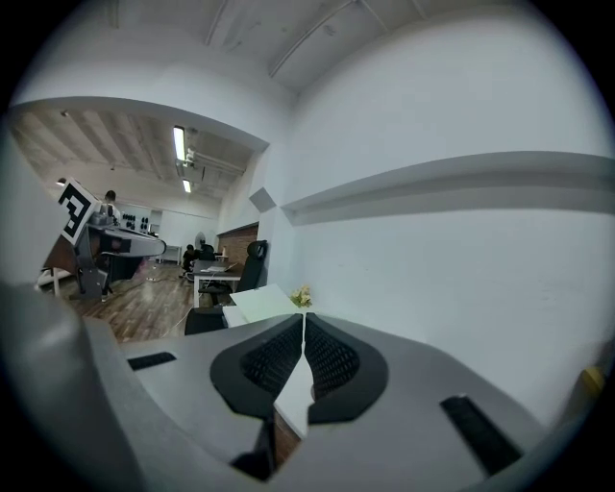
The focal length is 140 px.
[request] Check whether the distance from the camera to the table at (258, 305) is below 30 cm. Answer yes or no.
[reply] No
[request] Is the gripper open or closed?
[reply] It appears closed, or nearly so.
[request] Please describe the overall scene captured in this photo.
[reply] The photo shows an indoor workspace with white walls, seen through a wide-angle lens with dark, rounded corners. Through a wide opening on the left, there is a room with a wood-look floor, desks, a dark office chair, people and ceiling lights. A black-and-white square marker is also visible on the left, and the gripper's dark fingers appear in the foreground.
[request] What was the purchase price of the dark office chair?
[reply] The price of the chair cannot be determined from the photo.
